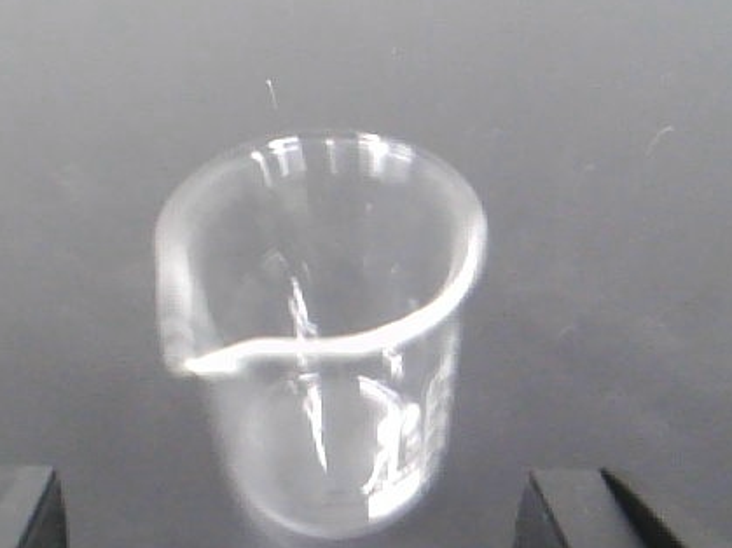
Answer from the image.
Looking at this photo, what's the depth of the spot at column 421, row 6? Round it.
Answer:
The spot at column 421, row 6 sits about 38 centimetres away.
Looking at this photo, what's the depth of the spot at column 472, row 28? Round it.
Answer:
The spot at column 472, row 28 sits about 36 centimetres away.
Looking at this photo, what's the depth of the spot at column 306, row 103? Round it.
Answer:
The spot at column 306, row 103 sits about 32 centimetres away.
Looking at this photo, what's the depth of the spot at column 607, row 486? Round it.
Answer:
The spot at column 607, row 486 sits about 11 centimetres away.
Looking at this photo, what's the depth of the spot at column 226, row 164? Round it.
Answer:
The spot at column 226, row 164 sits about 29 centimetres away.
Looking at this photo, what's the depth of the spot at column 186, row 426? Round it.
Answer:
The spot at column 186, row 426 sits about 21 centimetres away.
